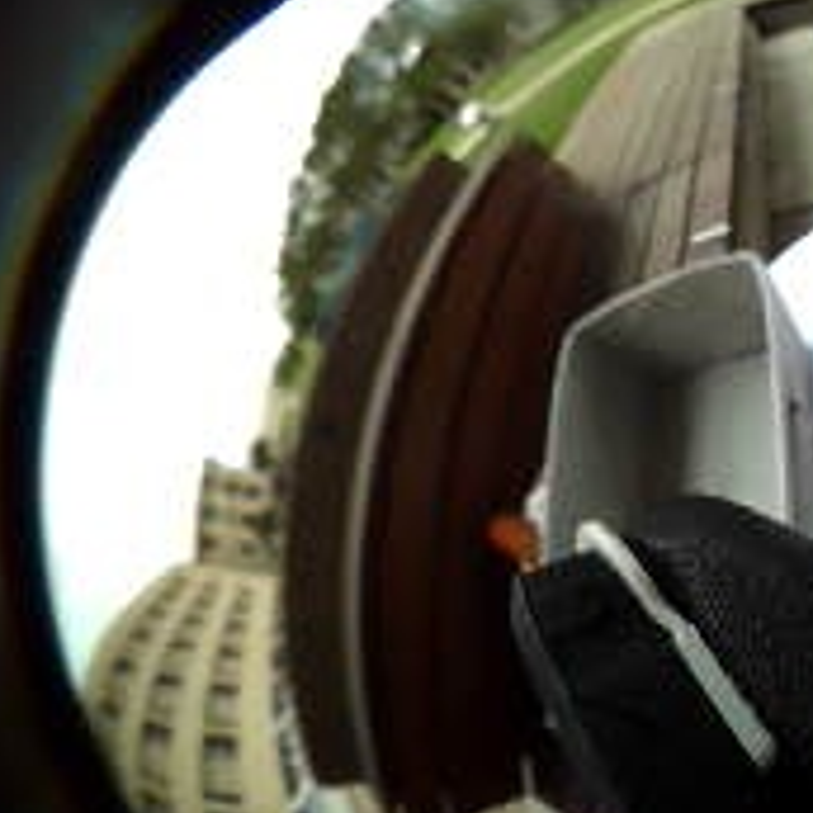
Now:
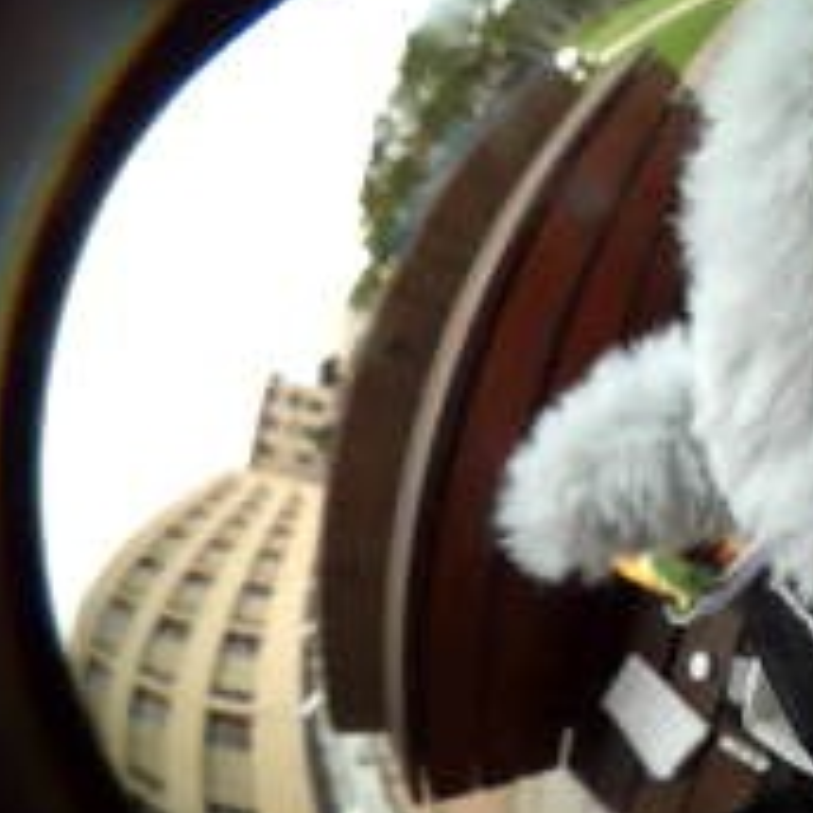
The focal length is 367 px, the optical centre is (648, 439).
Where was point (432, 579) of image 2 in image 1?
[379, 624]
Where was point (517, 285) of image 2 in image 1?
[419, 368]
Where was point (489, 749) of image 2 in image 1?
[456, 781]
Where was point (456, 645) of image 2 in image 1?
[408, 683]
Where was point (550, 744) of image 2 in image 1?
[513, 776]
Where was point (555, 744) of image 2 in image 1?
[517, 775]
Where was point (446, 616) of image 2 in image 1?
[396, 657]
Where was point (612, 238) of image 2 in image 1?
[495, 316]
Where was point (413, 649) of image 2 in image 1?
[371, 690]
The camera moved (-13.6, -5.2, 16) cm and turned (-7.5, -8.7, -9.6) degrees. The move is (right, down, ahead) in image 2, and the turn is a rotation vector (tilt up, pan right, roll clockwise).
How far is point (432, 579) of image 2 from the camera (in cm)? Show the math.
Match in image 1: (379, 624)
Lens distortion: too large to triangulate
Depth ≈ 68.0 cm
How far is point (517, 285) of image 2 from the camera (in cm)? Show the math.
Match in image 1: (419, 368)
Lens distortion: too large to triangulate
Depth ≈ 75.4 cm
